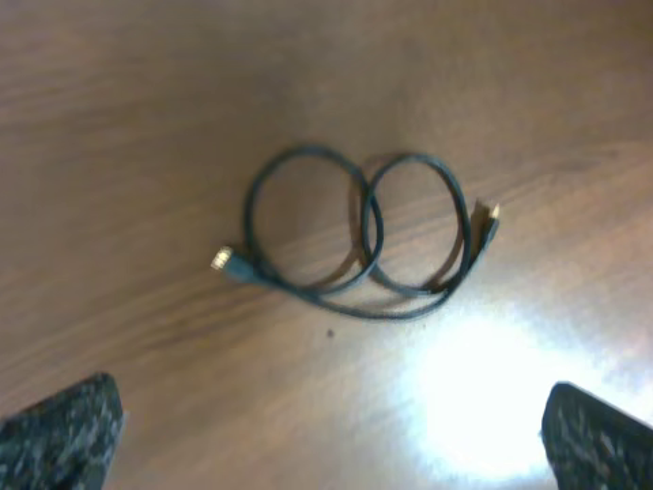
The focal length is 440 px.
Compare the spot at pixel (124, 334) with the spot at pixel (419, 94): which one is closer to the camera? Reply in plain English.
The spot at pixel (124, 334) is in front.
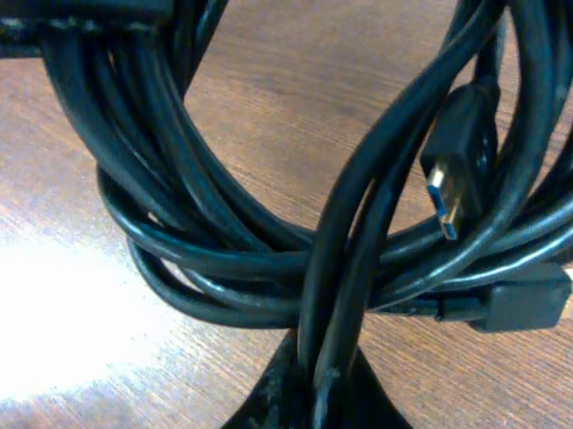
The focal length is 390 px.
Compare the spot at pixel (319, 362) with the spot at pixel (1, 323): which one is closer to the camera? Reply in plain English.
The spot at pixel (319, 362) is in front.
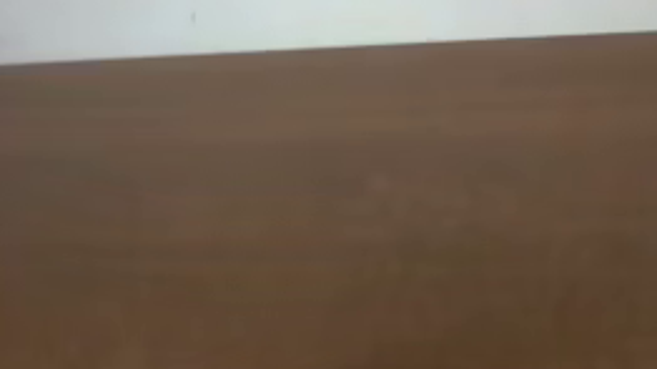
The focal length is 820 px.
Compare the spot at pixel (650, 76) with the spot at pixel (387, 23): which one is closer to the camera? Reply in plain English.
The spot at pixel (650, 76) is in front.
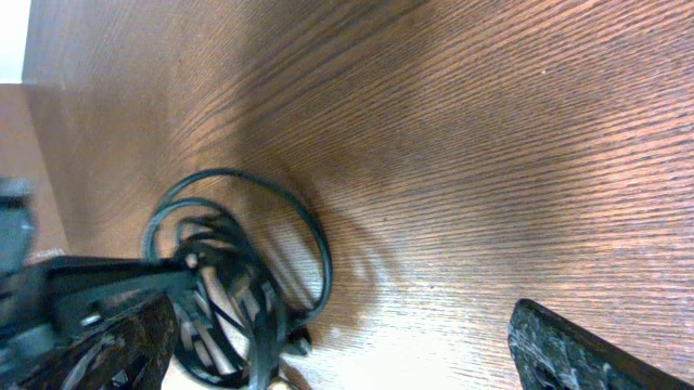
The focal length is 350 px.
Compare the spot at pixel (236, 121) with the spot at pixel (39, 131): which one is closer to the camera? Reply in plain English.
The spot at pixel (236, 121) is in front.
